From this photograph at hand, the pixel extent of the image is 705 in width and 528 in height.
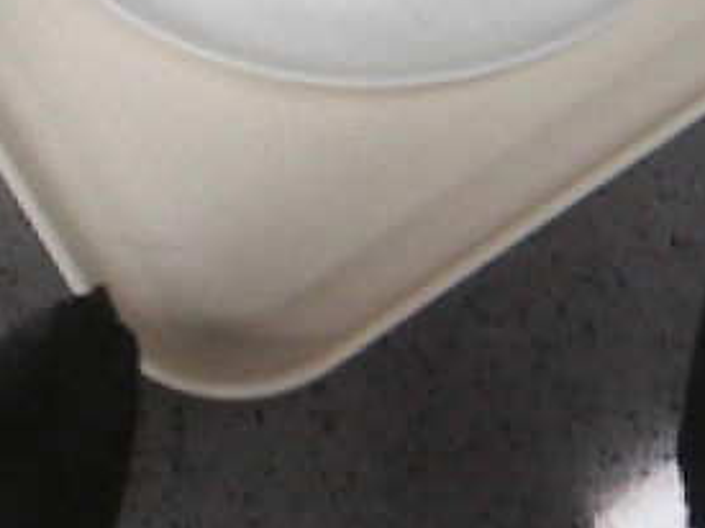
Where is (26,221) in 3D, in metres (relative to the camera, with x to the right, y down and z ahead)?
(-0.068, -0.009, 0.270)

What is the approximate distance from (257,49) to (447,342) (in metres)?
0.073

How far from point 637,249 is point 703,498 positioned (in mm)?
147

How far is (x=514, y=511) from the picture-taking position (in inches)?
9.93

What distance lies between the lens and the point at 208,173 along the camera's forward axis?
0.267m

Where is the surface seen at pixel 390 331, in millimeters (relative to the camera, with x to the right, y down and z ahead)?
(8, 14, 260)

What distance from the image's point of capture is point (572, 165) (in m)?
0.261

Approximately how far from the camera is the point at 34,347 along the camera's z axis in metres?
0.103

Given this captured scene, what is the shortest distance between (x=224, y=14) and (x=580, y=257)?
3.63 inches

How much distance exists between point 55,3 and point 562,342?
131 mm

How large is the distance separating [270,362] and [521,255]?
5.6cm

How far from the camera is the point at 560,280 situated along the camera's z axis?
0.848ft

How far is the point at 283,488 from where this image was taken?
25.7 centimetres

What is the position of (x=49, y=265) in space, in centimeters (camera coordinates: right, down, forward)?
(-6.3, 0.0, 26.8)

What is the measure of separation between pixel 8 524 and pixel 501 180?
178mm

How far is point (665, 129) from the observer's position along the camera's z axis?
0.827 ft

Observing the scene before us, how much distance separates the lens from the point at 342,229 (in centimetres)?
26.3

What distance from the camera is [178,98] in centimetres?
27.0
